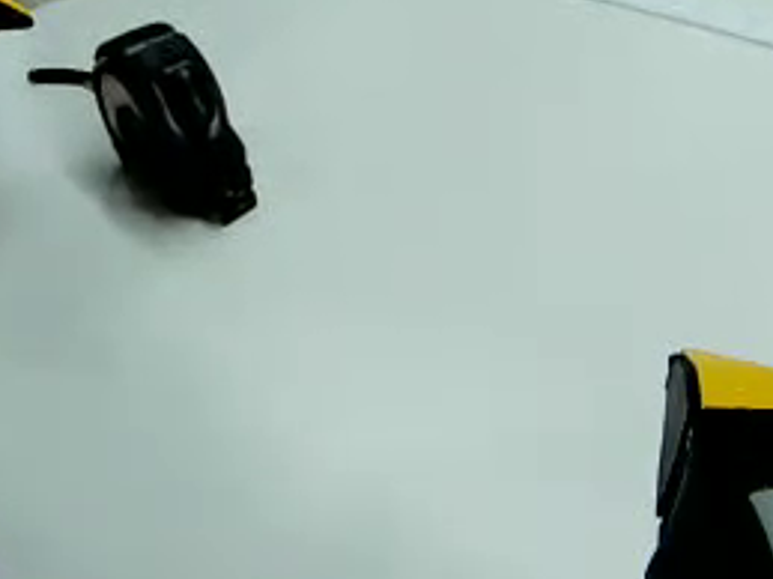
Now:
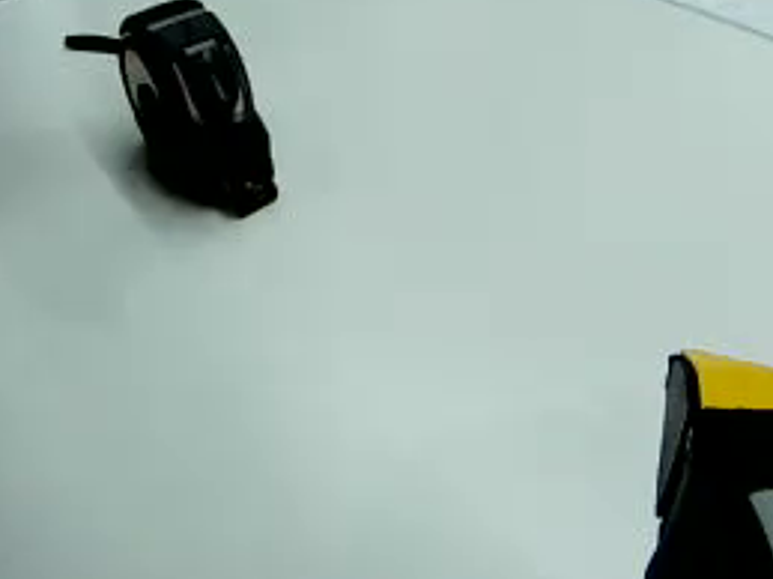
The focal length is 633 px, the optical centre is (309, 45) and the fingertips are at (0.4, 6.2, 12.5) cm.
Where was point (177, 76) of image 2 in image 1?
[157, 94]
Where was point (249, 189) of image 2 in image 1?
[230, 197]
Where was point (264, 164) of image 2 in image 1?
[242, 174]
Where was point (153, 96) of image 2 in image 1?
[135, 117]
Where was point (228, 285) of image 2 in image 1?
[215, 297]
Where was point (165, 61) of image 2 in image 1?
[145, 81]
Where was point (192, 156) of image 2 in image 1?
[174, 171]
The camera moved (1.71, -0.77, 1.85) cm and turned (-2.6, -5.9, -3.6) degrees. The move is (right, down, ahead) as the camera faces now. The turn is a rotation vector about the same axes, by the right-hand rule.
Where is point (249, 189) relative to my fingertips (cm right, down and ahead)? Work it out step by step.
Match in image 1: (230, 197)
Lens distortion: small
With the camera's turn undone = (230, 197) rotated by (2.6, 5.9, 3.6) degrees = (288, 163)
Parallax in x = 288 − 249 = 39 px
Pixels from centre = 288 − 309 = -21 px
Depth = (focal length × move right − pixels from centre × move ahead) / parallax = (633 × 1.71 − (-21) × 1.85) / 39 = (1082.43 − (-38.85)) / 39 = 1121.28 / 39 = 28.8 cm
Right of the camera ≈ -2.8 cm
Down from the camera ≈ 6.7 cm
Offset = (right, down, depth) − fingertips = (-2.8, 6.7, 28.8) − (0.4, 6.2, 12.5) = (-3.2, 0.5, 16.3) cm
Would the fingertips close on that exact spot? no
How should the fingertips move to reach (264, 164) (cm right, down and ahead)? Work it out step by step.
Match in image 1: (242, 174)
Lens distortion: small
With the camera's turn undone = (242, 174) rotated by (2.6, 5.9, 3.6) degrees = (301, 141)
Parallax in x = 301 − 264 = 37 px
Pixels from centre = 301 − 309 = -8 px
Depth = (focal length × move right − pixels from centre × move ahead) / parallax = (633 × 1.71 − (-8) × 1.85) / 37 = (1082.43 − (-14.8)) / 37 = 1097.23 / 37 = 29.7 cm
Right of the camera ≈ -2.1 cm
Down from the camera ≈ 5.7 cm
Offset = (right, down, depth) − fingertips = (-2.1, 5.7, 29.7) − (0.4, 6.2, 12.5) = (-2.5, -0.5, 17.2) cm
Would the fingertips close on that exact spot? no
